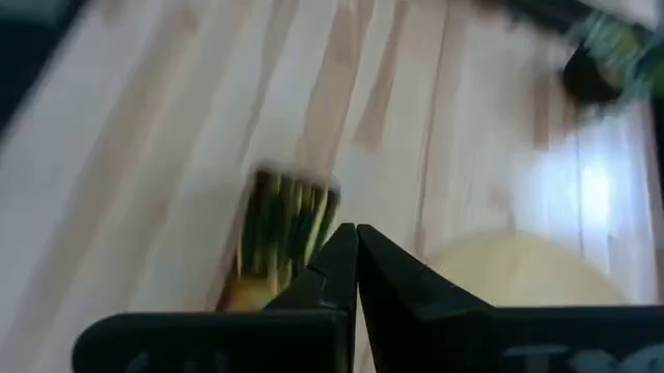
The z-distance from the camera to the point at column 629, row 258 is 0.406 meters.
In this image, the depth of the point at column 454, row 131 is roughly 0.396 meters.
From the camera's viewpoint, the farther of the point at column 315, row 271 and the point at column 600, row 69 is the point at column 600, row 69.
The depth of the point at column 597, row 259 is 0.393 meters.
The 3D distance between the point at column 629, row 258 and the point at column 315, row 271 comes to 0.501 meters.
